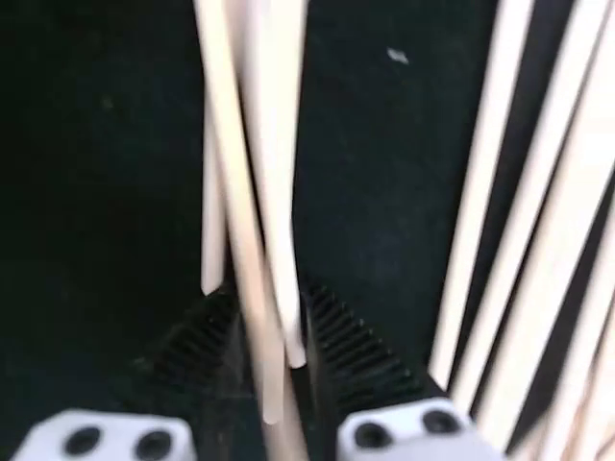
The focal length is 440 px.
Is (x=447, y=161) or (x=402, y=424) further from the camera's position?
(x=447, y=161)

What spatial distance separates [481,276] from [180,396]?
8.4 centimetres

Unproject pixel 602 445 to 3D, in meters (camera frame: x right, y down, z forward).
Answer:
(0.101, 0.074, 0.145)

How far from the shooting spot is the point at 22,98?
0.103 m

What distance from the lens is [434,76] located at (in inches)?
3.93

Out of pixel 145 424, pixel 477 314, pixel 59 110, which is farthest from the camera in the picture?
pixel 477 314

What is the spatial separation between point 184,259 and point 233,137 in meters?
0.041

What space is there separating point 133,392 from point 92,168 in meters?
0.057

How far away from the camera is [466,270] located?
0.118 meters

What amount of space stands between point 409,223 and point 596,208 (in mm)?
46

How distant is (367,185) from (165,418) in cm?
6.9

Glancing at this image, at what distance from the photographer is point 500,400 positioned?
138 mm

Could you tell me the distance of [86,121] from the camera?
10.5 cm

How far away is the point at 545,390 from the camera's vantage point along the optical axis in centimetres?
13.7

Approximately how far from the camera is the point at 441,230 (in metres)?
0.116

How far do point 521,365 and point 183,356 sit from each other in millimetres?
100

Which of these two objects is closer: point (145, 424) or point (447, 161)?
point (145, 424)

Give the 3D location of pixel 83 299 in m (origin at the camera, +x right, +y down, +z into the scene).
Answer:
(-0.063, 0.022, 0.127)

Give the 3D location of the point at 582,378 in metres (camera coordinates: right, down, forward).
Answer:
(0.086, 0.047, 0.133)

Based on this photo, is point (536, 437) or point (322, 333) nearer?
point (322, 333)

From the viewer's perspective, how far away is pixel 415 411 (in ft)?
0.259

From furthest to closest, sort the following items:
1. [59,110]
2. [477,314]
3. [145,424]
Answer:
[477,314]
[59,110]
[145,424]

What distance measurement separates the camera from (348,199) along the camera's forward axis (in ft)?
0.370
